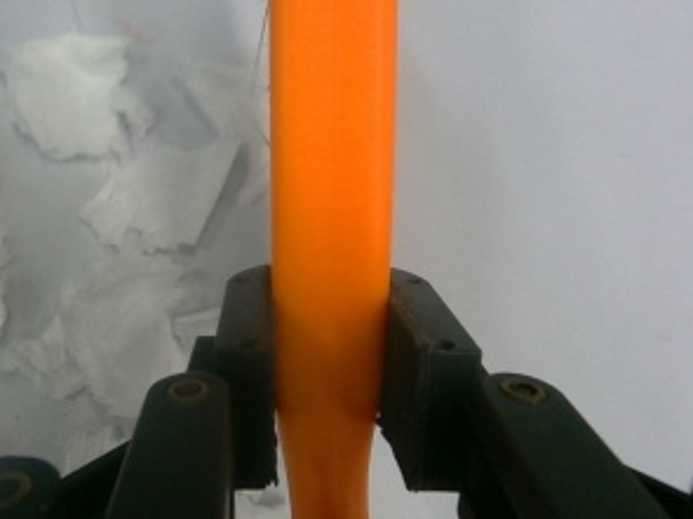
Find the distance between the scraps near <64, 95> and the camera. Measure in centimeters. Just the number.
19.3
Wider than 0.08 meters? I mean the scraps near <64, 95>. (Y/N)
N.
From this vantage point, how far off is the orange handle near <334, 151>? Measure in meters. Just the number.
0.083
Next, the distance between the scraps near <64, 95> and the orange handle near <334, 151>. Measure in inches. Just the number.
5.9
